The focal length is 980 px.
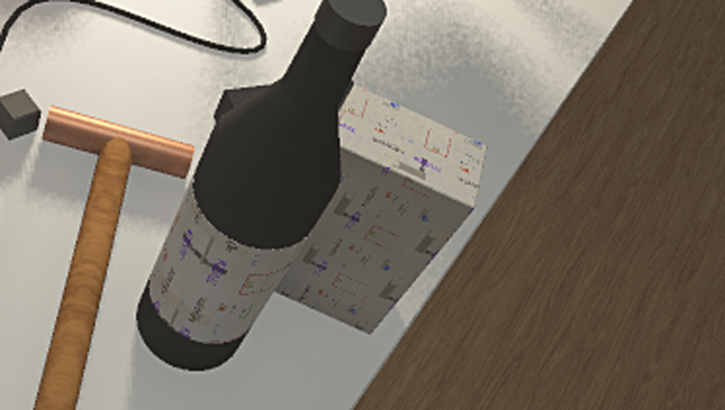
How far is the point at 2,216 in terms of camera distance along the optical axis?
2.167 ft

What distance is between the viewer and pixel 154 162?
0.719 metres

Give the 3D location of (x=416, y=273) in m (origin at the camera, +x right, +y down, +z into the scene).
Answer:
(0.035, 0.046, 0.664)

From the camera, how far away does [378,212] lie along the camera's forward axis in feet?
2.069

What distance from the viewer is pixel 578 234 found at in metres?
2.115

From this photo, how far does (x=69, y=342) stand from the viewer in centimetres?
59.8

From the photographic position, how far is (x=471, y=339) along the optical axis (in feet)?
6.014

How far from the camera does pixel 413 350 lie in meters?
1.764

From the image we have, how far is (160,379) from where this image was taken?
0.637m

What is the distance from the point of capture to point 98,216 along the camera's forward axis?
66.1 cm
